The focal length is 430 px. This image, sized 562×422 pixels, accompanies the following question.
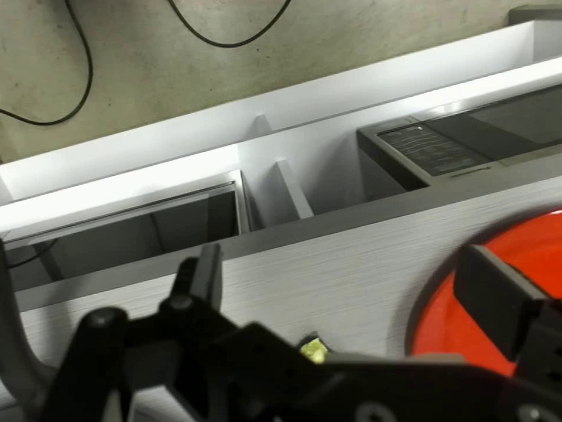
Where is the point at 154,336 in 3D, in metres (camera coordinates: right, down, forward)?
(-0.033, 0.032, 0.109)

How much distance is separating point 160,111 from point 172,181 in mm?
544

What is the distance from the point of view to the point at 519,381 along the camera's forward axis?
3.27 inches

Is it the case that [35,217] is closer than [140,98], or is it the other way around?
[35,217]

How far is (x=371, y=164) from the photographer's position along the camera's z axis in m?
0.705

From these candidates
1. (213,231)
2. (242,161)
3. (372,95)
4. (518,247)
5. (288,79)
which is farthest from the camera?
(288,79)

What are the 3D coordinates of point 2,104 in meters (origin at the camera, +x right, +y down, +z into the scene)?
(-0.798, -0.306, 1.182)

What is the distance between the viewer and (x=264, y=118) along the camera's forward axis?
1089 millimetres

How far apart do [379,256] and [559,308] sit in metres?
0.249

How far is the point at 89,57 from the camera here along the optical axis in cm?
115.3

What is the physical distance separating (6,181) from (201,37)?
2.219 feet

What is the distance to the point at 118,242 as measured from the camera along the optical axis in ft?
1.978

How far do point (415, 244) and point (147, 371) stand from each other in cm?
29.8

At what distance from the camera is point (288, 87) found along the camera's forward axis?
1.114m

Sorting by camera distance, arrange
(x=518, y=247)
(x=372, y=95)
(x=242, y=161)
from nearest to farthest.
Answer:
(x=518, y=247)
(x=242, y=161)
(x=372, y=95)

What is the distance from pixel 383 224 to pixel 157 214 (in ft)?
1.358

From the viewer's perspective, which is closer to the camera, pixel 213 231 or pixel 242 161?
pixel 213 231

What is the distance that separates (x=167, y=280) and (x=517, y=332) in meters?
0.279

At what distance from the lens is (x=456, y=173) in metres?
0.506

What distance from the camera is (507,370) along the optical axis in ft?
1.338

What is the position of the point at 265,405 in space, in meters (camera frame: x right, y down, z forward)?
(-0.003, 0.038, 0.084)

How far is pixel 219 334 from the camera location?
101 millimetres
